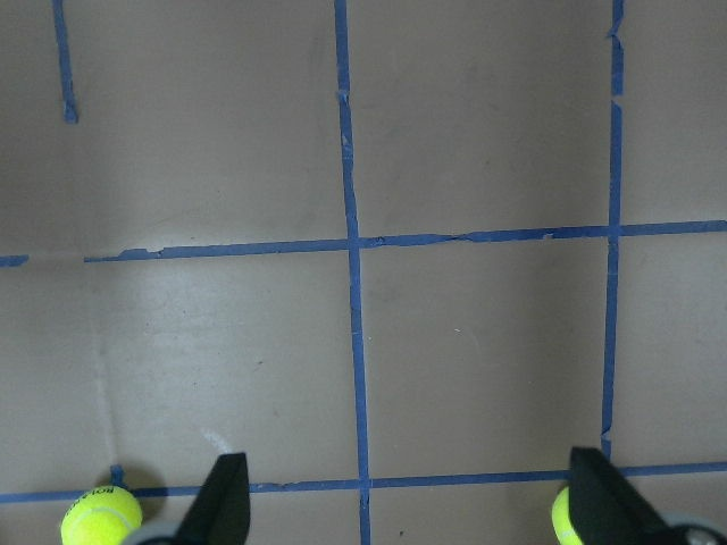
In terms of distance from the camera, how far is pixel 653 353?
49.8cm

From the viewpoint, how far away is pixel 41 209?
477 mm

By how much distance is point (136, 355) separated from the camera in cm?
50.0

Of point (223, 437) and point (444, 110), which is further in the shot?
point (223, 437)

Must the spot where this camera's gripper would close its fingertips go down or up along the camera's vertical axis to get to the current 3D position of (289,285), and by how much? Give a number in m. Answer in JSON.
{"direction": "up", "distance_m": 0.045}

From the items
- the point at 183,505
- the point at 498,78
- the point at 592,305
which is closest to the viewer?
the point at 498,78

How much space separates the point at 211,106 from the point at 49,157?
0.508 feet

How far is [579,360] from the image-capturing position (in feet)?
1.638

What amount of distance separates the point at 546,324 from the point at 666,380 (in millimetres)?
131

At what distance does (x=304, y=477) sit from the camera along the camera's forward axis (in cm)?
52.0

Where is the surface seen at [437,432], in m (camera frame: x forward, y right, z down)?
(0.512, 0.066, 0.159)

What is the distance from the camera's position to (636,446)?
51.4 cm

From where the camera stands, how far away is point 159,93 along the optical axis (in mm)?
460

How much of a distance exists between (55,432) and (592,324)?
0.529 metres

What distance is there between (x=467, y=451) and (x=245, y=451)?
0.713 feet

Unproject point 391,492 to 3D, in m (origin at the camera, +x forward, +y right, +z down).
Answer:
(0.523, 0.021, 0.223)

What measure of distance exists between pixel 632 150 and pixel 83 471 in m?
0.605

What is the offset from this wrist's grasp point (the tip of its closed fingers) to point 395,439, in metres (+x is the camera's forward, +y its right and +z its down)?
(0.353, 0.014, 0.107)

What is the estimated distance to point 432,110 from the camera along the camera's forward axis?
462 mm

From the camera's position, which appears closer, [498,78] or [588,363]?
[498,78]

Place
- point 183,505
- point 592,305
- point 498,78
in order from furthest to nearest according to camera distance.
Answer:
point 183,505, point 592,305, point 498,78

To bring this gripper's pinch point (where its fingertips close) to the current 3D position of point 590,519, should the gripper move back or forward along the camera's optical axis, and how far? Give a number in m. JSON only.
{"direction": "back", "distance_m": 0.028}

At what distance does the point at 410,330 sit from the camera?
49.5 centimetres

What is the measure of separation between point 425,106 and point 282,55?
132mm

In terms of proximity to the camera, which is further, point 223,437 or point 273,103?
point 223,437

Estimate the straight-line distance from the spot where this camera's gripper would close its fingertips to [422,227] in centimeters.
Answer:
33.6

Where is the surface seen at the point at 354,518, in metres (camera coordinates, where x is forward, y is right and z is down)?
(0.528, -0.015, 0.251)
